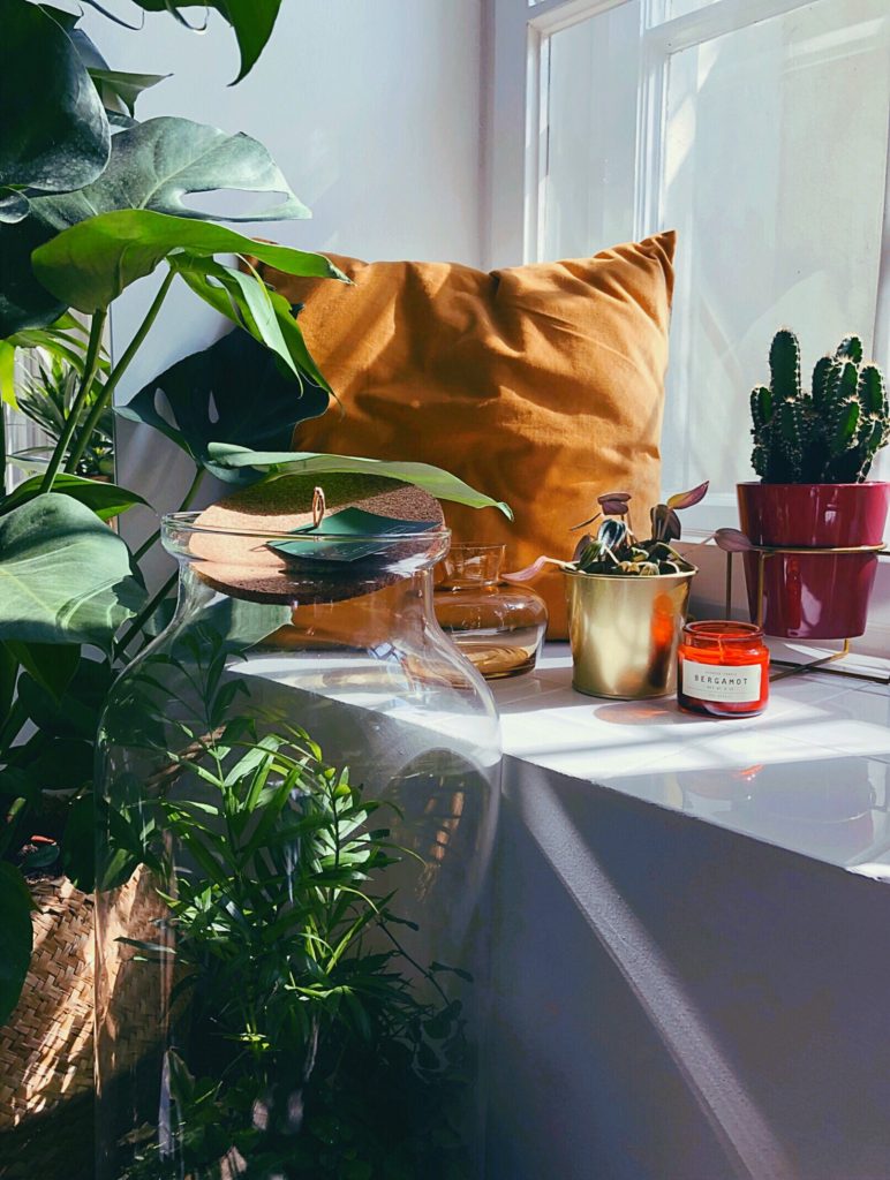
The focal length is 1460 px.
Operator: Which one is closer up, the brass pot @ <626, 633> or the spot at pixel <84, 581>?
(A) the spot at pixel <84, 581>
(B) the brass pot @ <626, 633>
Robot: A
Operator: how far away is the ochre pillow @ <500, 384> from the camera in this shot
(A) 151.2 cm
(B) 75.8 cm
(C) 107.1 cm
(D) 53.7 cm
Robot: A
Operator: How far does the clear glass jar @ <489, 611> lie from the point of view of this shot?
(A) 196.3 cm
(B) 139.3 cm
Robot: B
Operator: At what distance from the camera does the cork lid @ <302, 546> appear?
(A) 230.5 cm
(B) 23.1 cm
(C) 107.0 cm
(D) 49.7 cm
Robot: C
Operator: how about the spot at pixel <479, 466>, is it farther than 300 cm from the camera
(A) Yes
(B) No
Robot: B
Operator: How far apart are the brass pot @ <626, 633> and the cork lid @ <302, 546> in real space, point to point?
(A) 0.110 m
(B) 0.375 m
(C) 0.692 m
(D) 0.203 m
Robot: B
